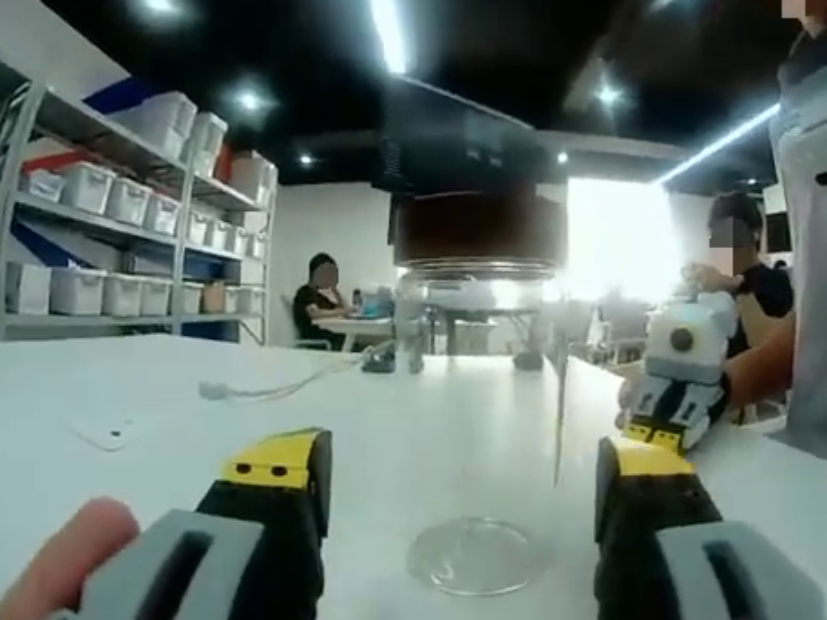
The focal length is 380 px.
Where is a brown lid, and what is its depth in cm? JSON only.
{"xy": [518, 226], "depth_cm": 14.4}
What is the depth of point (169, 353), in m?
0.649
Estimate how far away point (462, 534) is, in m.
0.192
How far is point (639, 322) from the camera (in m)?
3.338
